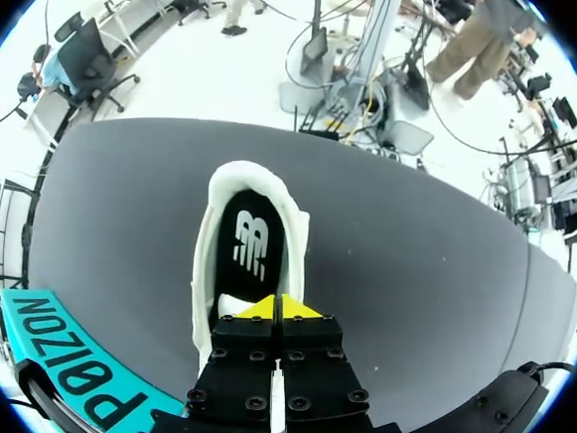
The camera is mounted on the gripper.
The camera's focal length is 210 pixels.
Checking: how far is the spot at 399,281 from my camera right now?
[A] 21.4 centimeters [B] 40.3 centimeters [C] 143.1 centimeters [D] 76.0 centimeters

A

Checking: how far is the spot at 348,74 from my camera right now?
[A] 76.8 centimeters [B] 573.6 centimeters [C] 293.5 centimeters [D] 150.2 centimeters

A

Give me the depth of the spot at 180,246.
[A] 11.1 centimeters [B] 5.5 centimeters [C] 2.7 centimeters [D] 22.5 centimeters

D

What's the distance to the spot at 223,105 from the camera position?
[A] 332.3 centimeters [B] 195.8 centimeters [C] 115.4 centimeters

C

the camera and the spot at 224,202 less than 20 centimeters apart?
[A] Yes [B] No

A

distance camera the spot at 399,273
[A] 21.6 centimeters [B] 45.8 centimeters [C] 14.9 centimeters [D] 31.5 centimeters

A

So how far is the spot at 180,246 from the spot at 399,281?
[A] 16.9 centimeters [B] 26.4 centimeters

B

